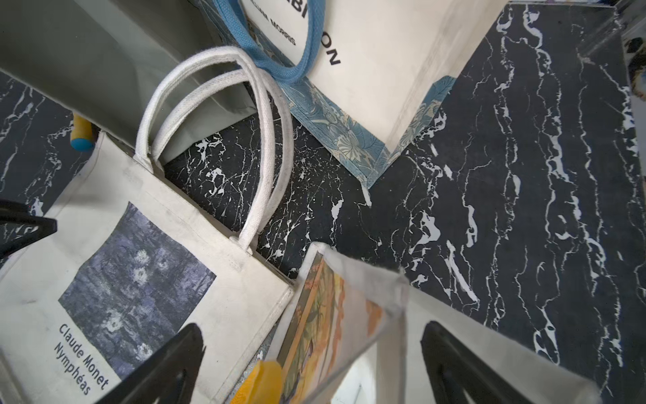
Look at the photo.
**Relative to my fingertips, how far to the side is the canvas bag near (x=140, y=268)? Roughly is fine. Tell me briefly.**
Probably 0.24m left.

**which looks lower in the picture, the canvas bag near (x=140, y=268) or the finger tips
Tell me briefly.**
In the picture, the finger tips appear lower than the canvas bag near (x=140, y=268).

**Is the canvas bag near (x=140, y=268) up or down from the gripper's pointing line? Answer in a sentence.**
Shift down.

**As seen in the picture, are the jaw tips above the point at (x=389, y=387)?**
Yes.

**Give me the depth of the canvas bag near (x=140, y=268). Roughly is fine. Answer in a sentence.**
I'd estimate 0.31m.

